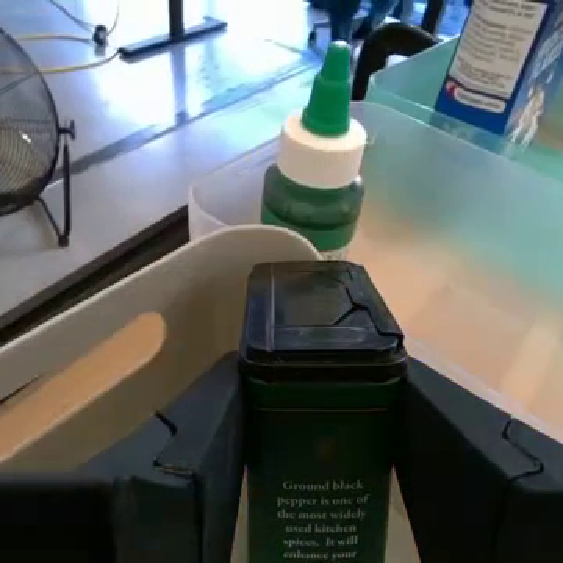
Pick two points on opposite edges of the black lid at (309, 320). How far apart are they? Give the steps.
Physical size ≈ 2.8 cm
Endpoints: (244, 320), (393, 320)
Size in the image = 393 − 244 = 149 px
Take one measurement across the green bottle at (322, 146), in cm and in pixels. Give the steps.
Physical size ≈ 2.5 cm
Endpoints: (282, 135), (362, 157)
Size in the image = √((362 − 282)² + (157 − 135)²) = 83 px
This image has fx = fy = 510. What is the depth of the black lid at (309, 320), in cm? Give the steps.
Distance = focal length × physical size ÷ size in the image = 510 × 2.8 ÷ 149 = 9.6 cm
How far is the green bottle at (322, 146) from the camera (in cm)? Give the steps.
Distance = focal length × physical size ÷ size in the image = 510 × 2.5 ÷ 83 = 15.4 cm
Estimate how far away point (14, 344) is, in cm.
11.5
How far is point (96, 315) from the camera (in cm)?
12.8
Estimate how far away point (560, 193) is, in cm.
22.5
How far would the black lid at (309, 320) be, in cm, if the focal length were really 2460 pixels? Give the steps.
Distance = focal length × physical size ÷ size in the image = 2460 × 2.8 ÷ 149 = 46.2 cm
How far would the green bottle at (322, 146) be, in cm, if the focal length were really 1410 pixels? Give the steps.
Distance = focal length × physical size ÷ size in the image = 1410 × 2.5 ÷ 83 = 42.5 cm
